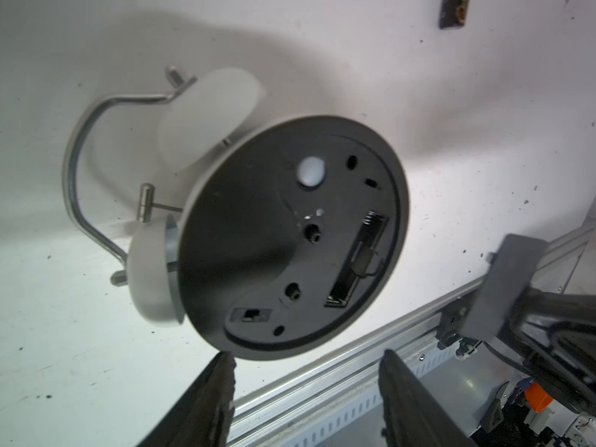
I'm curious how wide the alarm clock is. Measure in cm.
8.7
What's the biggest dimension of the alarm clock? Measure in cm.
17.0
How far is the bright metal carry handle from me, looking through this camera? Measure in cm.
11.0
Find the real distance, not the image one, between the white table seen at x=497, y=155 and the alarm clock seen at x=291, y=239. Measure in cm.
25.1
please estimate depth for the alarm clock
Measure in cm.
11.2
